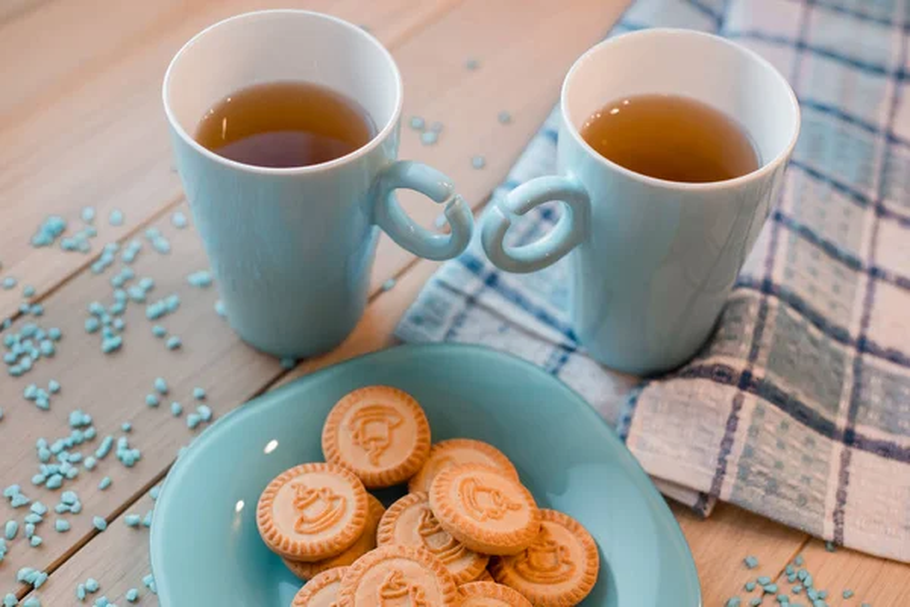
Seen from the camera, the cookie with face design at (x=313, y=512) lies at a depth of 21.5 inches.
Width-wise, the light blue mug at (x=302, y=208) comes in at 3.7 inches.
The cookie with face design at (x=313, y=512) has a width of 1.6 inches.
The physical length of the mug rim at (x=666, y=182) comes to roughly 3.3 inches.
